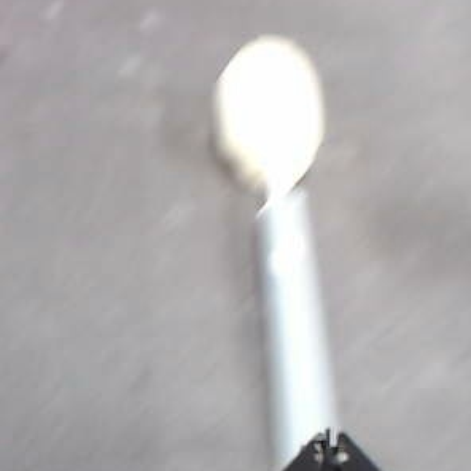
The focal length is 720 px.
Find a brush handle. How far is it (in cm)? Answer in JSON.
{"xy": [303, 395], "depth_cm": 30.0}
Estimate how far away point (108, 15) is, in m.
0.51
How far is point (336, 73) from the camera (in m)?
0.53
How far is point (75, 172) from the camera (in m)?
0.37
